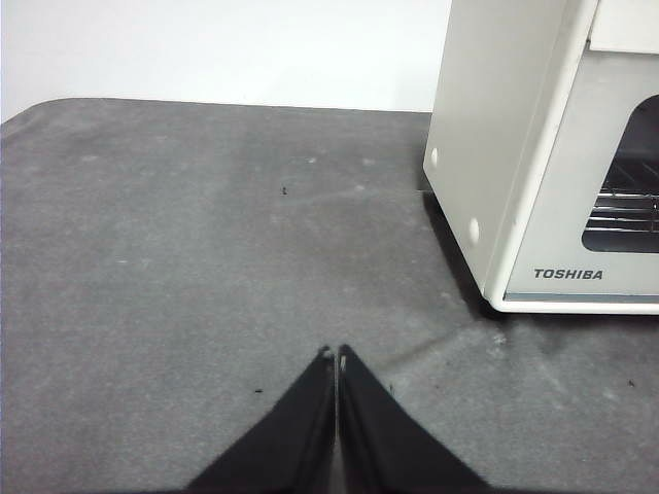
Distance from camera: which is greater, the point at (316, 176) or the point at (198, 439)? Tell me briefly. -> That would be the point at (316, 176).
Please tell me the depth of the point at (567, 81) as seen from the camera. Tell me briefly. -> Its depth is about 209 mm.
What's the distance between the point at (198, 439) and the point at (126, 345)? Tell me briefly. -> Roughly 85 mm.
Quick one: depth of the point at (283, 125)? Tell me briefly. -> Around 630 mm.
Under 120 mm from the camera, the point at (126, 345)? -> Nope
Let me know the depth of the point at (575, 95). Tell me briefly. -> Its depth is about 212 mm.
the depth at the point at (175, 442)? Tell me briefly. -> I'd say 230 mm.
